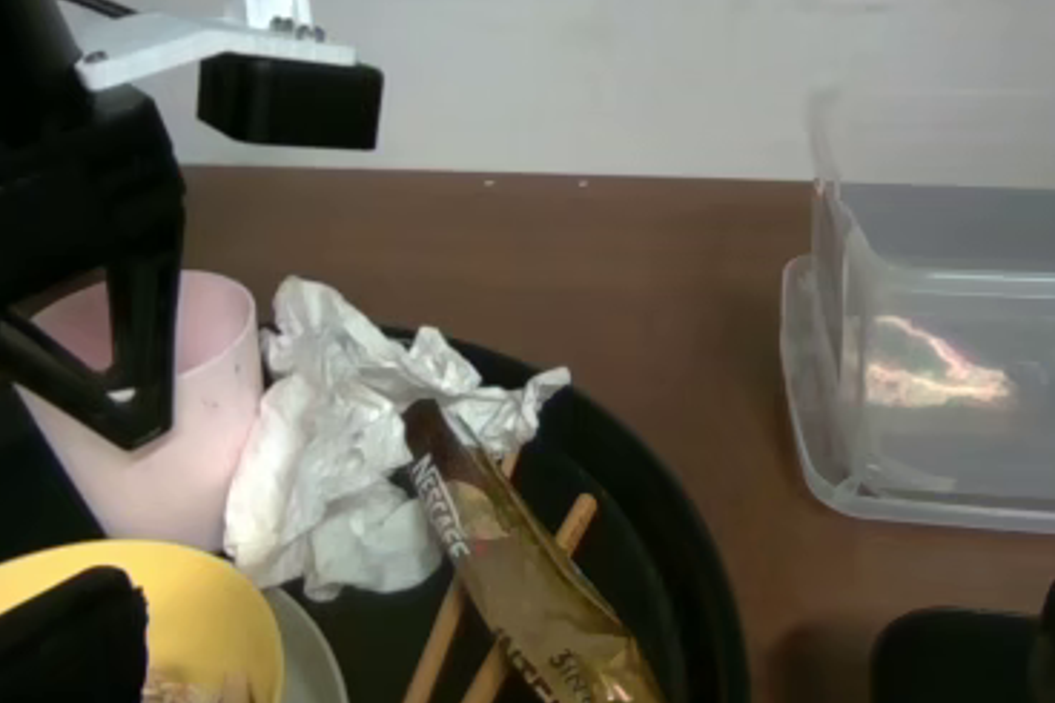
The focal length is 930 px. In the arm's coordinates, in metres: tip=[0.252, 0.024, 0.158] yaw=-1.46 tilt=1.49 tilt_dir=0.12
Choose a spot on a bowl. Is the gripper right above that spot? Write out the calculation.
Bowl: at (210, 635)
Going straight down, the gripper lands: below the picture
Gap right in the picture ≈ -0.108 m
Gap up in the picture ≈ 0.109 m
Picture right, in the arm's axes = (cos(yaw), sin(yaw)) = (cos(-1.46), sin(-1.46)) = (0.111, -0.994)
Picture up, in the arm's axes = (-sin(yaw), cos(yaw)) = (0.994, 0.111)
Move = gap right * picture right + gap up * picture up = -0.108 * (0.111, -0.994) + 0.109 * (0.994, 0.111) = (0.096, 0.119) m
New position = tip + move = (0.252, 0.024) + (0.096, 0.119) = (0.348, 0.143) m
Distance to move = sqrt(0.096^2 + 0.119^2) = 0.153 m
Lined up (within 0.02 m)? 0.153 >= 0.02, so no
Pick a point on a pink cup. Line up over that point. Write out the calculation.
Pink cup: at (153, 486)
Going straight down, the gripper lands: below the picture
Gap right in the picture ≈ -0.141 m
Gap up in the picture ≈ 0.159 m
Picture right, in the arm's axes = (cos(yaw), sin(yaw)) = (cos(-1.46), sin(-1.46)) = (0.111, -0.994)
Picture up, in the arm's axes = (-sin(yaw), cos(yaw)) = (0.994, 0.111)
Move = gap right * picture right + gap up * picture up = -0.141 * (0.111, -0.994) + 0.159 * (0.994, 0.111) = (0.142, 0.158) m
New position = tip + move = (0.252, 0.024) + (0.142, 0.158) = (0.394, 0.182) m
Distance to move = sqrt(0.142^2 + 0.158^2) = 0.212 m
Lined up before moving (within 0.02 m)? 0.212 >= 0.02, so no
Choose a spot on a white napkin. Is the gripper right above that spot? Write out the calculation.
White napkin: at (325, 523)
Going straight down, the gripper lands: below the picture
Gap right in the picture ≈ -0.091 m
Gap up in the picture ≈ 0.165 m
Picture right, in the arm's axes = (cos(yaw), sin(yaw)) = (cos(-1.46), sin(-1.46)) = (0.111, -0.994)
Picture up, in the arm's axes = (-sin(yaw), cos(yaw)) = (0.994, 0.111)
Move = gap right * picture right + gap up * picture up = -0.091 * (0.111, -0.994) + 0.165 * (0.994, 0.111) = (0.154, 0.109) m
New position = tip + move = (0.252, 0.024) + (0.154, 0.109) = (0.406, 0.133) m
Distance to move = sqrt(0.154^2 + 0.109^2) = 0.189 m
Lined up (within 0.02 m)? 0.189 >= 0.02, so no
